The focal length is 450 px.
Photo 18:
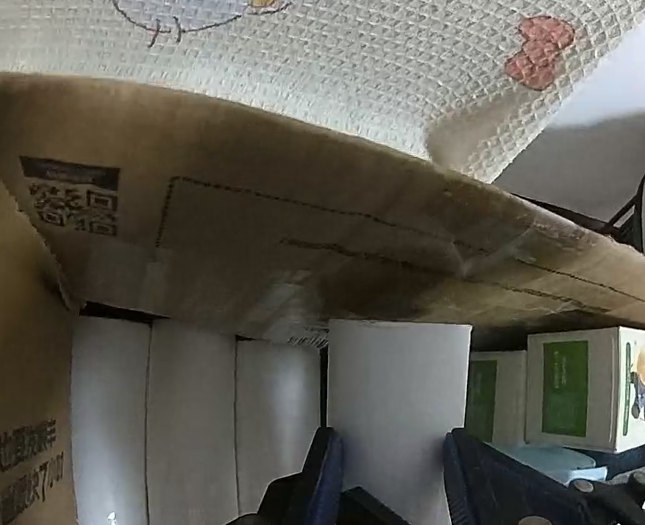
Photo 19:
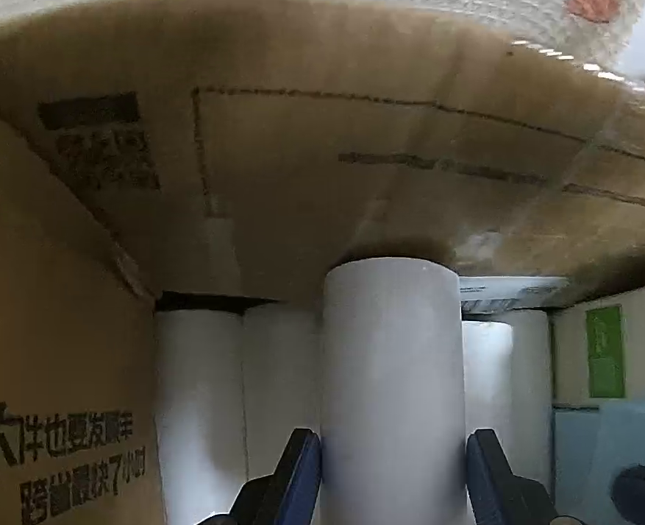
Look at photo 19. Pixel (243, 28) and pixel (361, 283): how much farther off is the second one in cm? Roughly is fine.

6

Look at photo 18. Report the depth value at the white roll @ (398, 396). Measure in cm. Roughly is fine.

11

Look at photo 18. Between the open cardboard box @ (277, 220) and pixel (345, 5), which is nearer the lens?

open cardboard box @ (277, 220)

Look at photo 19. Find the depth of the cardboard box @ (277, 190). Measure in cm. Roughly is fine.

10

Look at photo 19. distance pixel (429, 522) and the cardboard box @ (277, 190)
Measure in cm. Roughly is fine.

9

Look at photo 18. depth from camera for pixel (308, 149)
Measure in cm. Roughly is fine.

7

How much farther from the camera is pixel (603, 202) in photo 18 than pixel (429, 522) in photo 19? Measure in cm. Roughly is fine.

63

